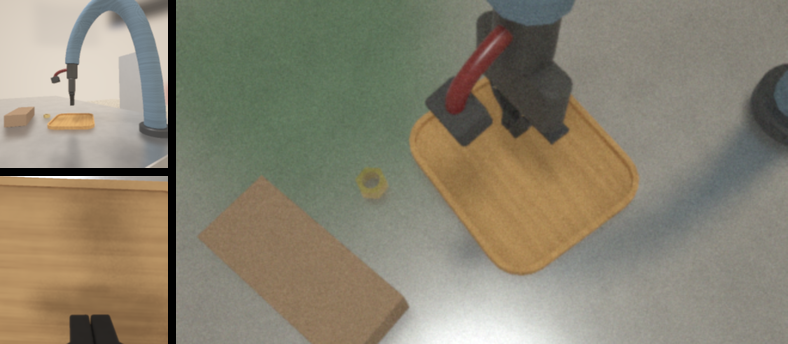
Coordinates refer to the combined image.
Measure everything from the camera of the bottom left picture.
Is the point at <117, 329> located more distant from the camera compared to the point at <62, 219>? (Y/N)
Y.
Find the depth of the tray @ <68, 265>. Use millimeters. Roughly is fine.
156
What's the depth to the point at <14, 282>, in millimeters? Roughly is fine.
157
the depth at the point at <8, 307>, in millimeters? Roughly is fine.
163
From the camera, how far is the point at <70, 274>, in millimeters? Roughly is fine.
158
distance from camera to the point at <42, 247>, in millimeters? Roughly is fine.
152
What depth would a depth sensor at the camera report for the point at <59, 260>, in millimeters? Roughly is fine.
155
